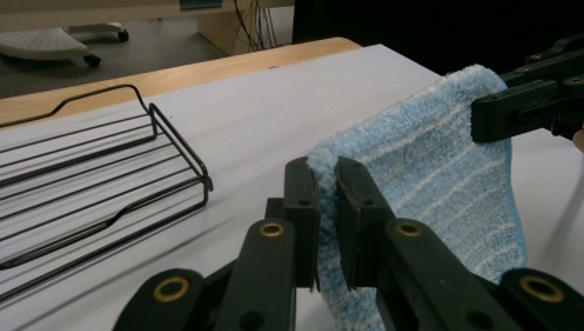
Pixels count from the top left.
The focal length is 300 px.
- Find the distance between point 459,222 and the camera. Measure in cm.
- Roughly 15.3 centimetres.
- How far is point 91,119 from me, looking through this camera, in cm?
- Somewhere near 32.6 centimetres.
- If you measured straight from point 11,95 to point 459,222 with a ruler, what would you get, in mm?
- I'd say 1726 millimetres.
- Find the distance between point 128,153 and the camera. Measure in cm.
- It's roughly 29.6 centimetres from the lens.
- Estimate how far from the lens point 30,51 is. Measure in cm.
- About 135.3 centimetres from the camera.
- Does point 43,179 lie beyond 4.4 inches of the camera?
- Yep.
